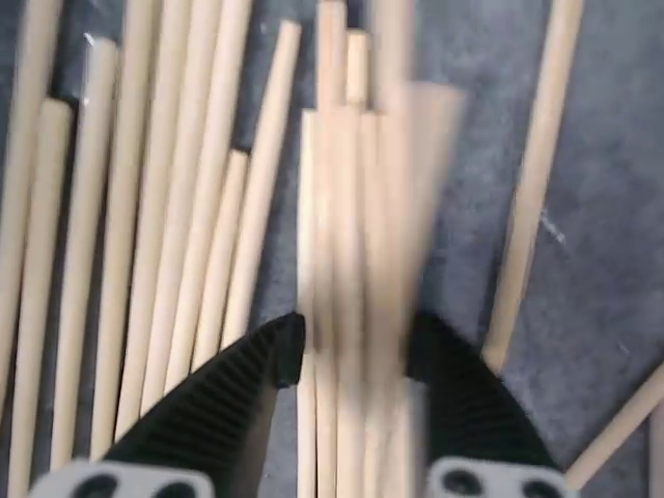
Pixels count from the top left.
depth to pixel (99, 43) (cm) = 9.6
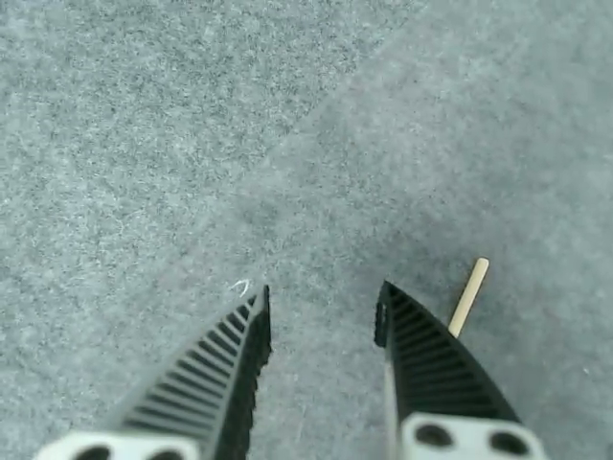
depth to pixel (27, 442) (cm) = 20.5
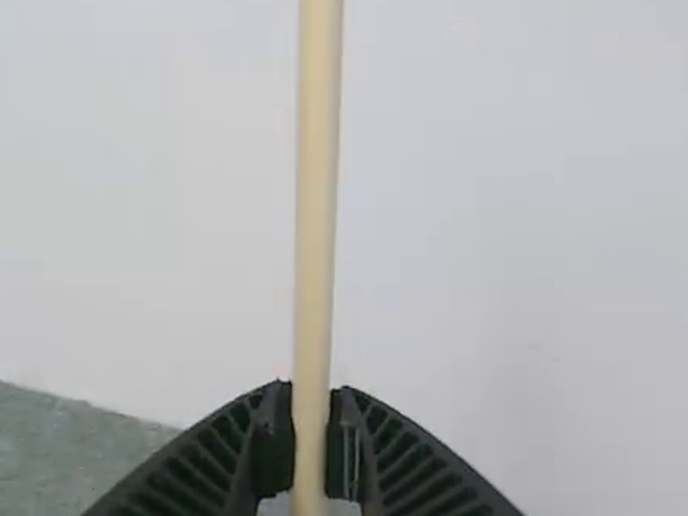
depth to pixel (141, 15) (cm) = 38.0
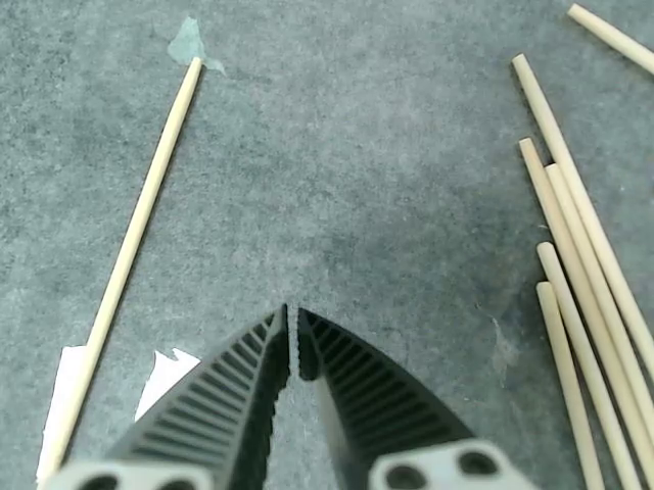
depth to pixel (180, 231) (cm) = 18.3
